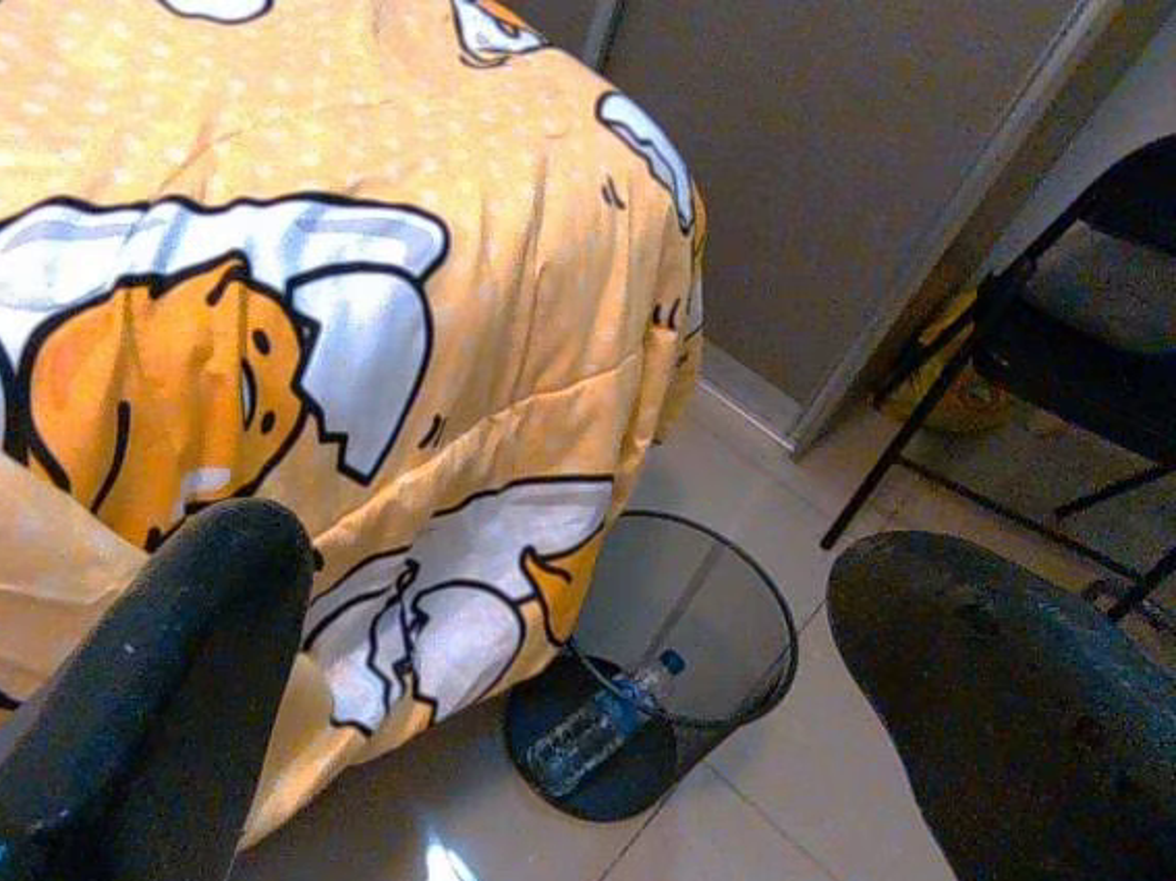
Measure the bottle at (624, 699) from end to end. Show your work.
Actual span: about 20.6 cm
Edges: (536, 783), (675, 652)
Span in pixels = sqrt((675 - 536)^2 + (783 - 652)^2) = 191 px
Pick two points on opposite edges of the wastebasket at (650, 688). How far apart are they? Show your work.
Actual span: about 32.1 cm
Edges: (574, 813), (737, 548)
Span in pixels = sqrt((737 - 574)^2 + (813 - 548)^2) = 311 px
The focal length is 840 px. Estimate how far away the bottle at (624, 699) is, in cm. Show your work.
Distance = focal length * actual span / span in pixels = 840 * 20.6 / 191 = 90.6 cm
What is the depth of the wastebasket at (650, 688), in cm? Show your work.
Distance = focal length * actual span / span in pixels = 840 * 32.1 / 311 = 86.7 cm
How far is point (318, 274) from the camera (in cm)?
42.2
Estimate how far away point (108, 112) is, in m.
0.419
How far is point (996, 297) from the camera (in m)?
1.068
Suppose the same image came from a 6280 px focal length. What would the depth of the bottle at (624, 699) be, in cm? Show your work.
Distance = focal length * actual span / span in pixels = 6280 * 20.6 / 191 = 677.3 cm
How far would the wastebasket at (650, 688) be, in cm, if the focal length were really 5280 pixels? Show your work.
Distance = focal length * actual span / span in pixels = 5280 * 32.1 / 311 = 545.0 cm
